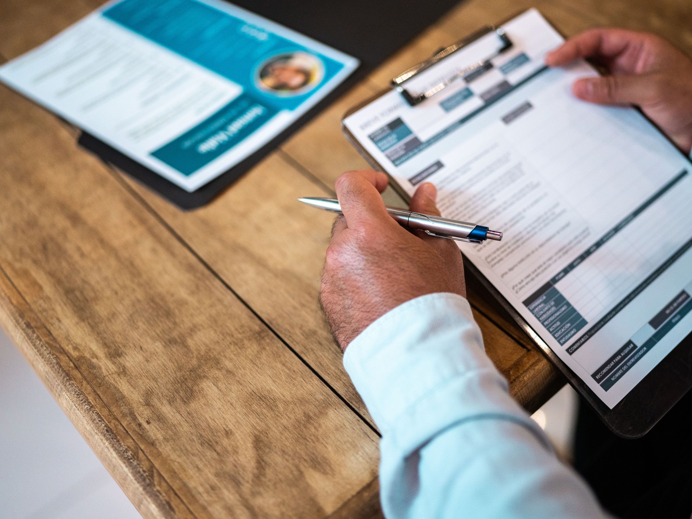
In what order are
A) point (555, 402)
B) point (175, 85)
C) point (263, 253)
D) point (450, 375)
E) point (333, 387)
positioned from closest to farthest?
1. point (450, 375)
2. point (333, 387)
3. point (263, 253)
4. point (175, 85)
5. point (555, 402)

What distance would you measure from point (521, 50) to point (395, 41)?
8.6 inches

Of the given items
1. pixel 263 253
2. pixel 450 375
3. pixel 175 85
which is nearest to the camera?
pixel 450 375

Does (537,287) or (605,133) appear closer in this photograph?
(537,287)

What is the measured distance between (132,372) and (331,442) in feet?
0.70

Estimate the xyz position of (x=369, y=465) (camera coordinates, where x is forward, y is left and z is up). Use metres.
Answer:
(0.47, -0.02, -0.18)

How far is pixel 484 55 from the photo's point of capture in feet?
2.20

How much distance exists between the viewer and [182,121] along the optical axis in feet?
2.48

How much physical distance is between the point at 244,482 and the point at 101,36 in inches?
29.8

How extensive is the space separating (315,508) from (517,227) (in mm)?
344

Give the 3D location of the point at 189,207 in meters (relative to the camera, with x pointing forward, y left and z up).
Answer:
(0.67, 0.19, 0.06)

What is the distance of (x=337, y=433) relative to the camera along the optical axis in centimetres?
49

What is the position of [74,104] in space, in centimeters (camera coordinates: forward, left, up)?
(78, 39, 22)

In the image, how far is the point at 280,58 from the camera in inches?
32.3

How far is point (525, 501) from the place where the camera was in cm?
36

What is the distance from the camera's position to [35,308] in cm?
59

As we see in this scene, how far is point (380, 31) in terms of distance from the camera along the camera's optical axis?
84 cm

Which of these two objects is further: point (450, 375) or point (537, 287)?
point (537, 287)

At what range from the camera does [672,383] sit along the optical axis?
0.52 meters

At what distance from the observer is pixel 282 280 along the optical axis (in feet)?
1.98

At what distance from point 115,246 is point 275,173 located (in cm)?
21

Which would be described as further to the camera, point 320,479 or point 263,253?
point 263,253

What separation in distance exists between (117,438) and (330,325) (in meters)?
0.22
